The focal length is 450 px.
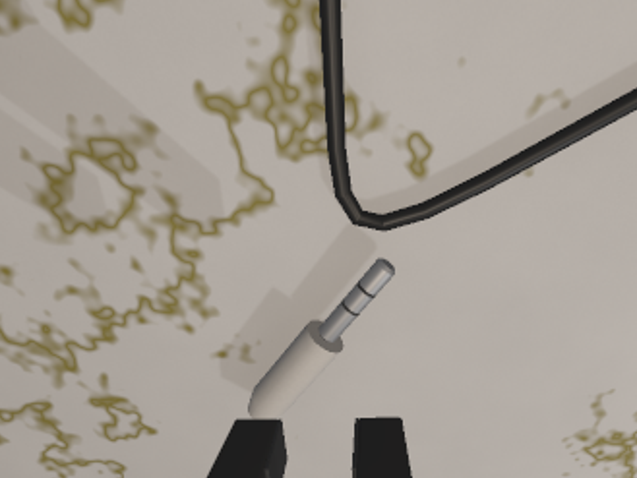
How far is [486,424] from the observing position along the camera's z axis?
5.77 inches

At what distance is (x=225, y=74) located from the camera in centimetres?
11.7

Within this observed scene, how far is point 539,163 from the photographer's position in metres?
0.113

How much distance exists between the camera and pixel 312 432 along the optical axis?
157 millimetres

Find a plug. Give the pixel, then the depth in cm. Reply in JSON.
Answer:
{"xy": [314, 347], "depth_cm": 12.8}

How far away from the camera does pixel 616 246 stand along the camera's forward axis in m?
0.118

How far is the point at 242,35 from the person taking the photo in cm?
11.4

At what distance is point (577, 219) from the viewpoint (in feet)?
0.383
